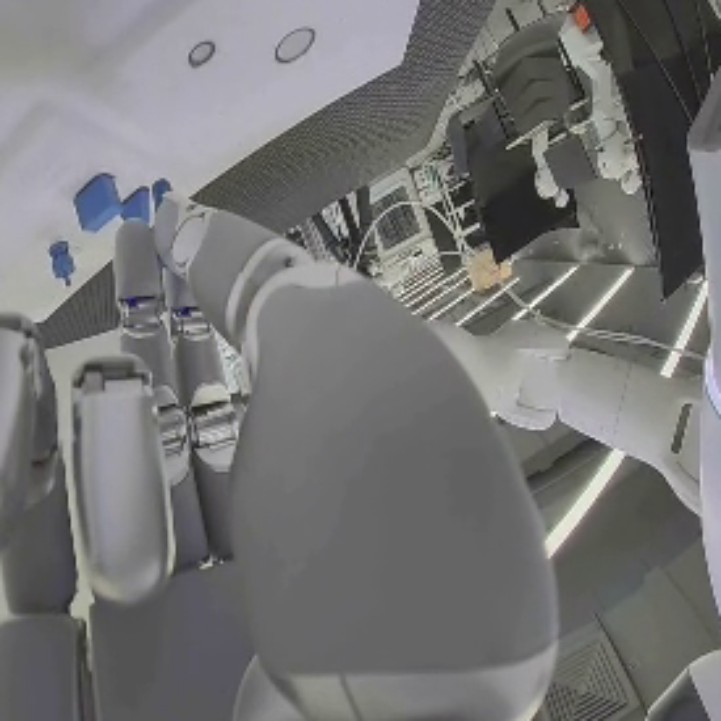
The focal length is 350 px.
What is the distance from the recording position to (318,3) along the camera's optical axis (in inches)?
5.06

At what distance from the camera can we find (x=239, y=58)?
0.131 meters

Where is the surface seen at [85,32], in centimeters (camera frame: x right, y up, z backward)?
(-8.1, 8.5, -6.9)

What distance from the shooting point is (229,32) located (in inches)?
4.40

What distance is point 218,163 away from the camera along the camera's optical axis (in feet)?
0.698

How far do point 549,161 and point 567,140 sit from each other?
0.156 meters

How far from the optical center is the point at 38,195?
0.109m

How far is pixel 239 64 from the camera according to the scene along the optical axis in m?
0.134

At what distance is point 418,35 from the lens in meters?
0.214

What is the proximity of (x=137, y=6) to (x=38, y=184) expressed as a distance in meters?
0.085

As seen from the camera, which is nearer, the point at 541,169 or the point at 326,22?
the point at 326,22

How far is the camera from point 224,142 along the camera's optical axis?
191 millimetres

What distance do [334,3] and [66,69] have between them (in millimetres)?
121

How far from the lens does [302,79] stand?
0.595 feet

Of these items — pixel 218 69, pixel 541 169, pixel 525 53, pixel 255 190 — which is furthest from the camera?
pixel 541 169

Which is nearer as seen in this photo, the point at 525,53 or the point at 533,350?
the point at 533,350

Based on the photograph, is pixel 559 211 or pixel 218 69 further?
pixel 559 211

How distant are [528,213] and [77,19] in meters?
2.681

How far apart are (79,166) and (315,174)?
11.20 inches

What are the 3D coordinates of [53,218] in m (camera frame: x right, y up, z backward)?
(-0.160, 0.062, -0.133)

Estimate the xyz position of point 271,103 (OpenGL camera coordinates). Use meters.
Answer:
(-0.048, 0.124, -0.185)

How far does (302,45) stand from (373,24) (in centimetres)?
5.2

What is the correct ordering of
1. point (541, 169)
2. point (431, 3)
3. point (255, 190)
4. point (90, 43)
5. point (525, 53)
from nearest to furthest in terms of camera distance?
point (90, 43) < point (431, 3) < point (255, 190) < point (525, 53) < point (541, 169)
